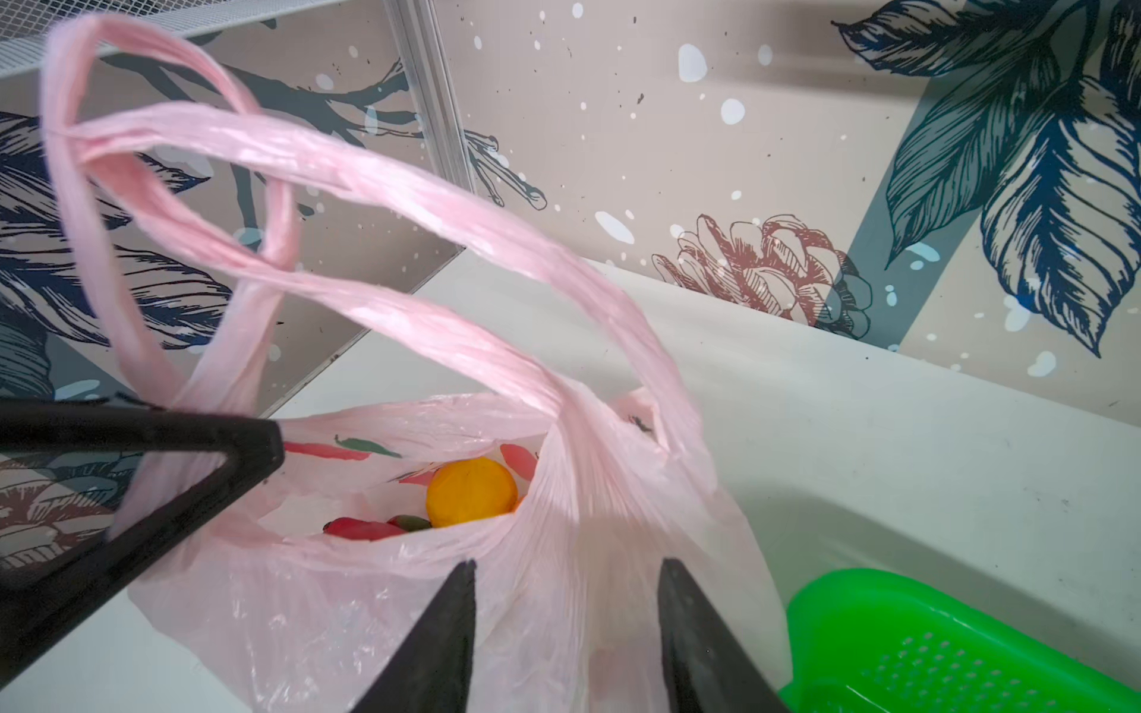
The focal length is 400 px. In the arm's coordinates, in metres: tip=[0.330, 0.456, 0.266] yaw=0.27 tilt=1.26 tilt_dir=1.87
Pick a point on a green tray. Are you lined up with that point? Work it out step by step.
Green tray: at (893, 649)
Where the gripper would land, going straight down: below the picture
Offset right in the picture ≈ 0.176 m
Offset up in the picture ≈ 0.023 m
Picture right, in the arm's axes = (cos(yaw), sin(yaw)) = (cos(0.27), sin(0.27)) = (0.964, 0.267)
Picture up, in the arm's axes = (-sin(yaw), cos(yaw)) = (-0.267, 0.964)
Move = offset right × picture right + offset up × picture up = 0.176 × (0.964, 0.267) + 0.023 × (-0.267, 0.964) = (0.164, 0.069) m
Goal = tip + move = (0.330, 0.456) + (0.164, 0.069) = (0.494, 0.525) m
Length of the move = √(0.164² + 0.069²) = 0.178 m
Lined up (within 0.02 m)? 0.178 ≥ 0.02, so no
